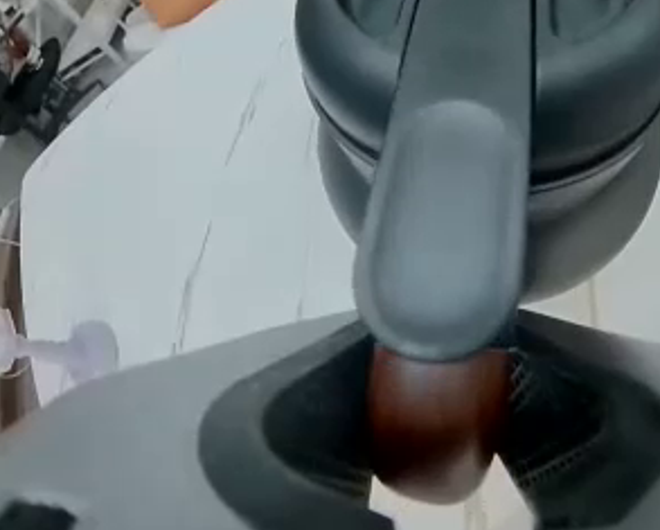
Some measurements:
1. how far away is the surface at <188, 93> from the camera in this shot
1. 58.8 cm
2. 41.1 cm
2
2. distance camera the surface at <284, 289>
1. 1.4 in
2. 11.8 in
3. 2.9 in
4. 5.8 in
2
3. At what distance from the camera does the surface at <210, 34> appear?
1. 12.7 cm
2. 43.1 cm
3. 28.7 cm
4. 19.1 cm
2
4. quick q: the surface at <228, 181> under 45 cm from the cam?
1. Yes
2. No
1
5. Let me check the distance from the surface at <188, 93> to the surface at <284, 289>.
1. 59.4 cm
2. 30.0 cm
2
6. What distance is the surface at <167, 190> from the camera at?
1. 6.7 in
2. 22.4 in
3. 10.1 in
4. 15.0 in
4
